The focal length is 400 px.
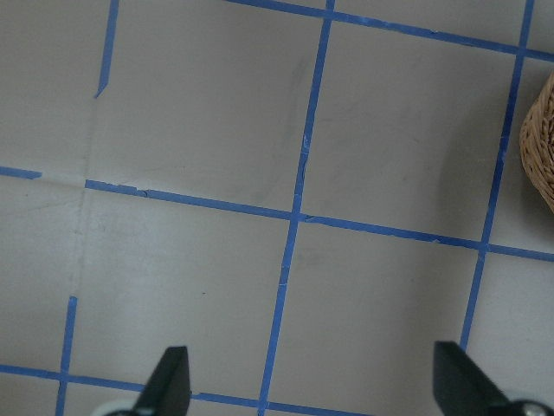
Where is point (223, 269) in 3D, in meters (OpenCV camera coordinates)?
(-0.066, 0.074, 0.485)

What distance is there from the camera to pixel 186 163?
474 millimetres

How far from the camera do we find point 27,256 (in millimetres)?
476

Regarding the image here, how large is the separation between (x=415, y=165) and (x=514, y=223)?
0.14 meters

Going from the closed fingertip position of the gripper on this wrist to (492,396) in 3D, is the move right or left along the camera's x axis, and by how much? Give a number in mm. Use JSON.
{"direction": "right", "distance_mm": 47}

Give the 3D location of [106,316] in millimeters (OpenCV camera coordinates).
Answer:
(-208, 131, 485)

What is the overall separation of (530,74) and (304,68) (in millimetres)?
272

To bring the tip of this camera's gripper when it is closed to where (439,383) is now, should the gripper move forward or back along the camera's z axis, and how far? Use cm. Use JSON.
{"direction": "back", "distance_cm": 2.0}

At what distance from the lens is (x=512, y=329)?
506 mm

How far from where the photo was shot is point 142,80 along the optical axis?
464 mm

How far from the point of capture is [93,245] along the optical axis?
0.48m

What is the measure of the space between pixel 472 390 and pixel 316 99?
40.1cm

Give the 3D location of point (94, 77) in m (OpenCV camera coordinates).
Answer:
(-0.212, -0.150, 0.462)

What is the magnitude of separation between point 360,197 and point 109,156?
0.30 meters

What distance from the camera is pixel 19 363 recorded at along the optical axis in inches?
19.12

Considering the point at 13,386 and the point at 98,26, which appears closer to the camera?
the point at 98,26

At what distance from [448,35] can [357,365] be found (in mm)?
413

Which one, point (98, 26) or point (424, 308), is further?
point (424, 308)

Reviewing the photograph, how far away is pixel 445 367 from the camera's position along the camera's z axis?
134 millimetres

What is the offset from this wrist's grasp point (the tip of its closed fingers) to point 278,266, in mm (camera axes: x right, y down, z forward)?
(-12, 13, 327)

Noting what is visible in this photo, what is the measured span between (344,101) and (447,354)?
15.09 inches

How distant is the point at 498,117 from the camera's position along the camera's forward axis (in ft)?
1.58

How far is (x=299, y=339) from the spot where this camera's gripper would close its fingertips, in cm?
35.2

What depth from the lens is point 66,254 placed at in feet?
1.57
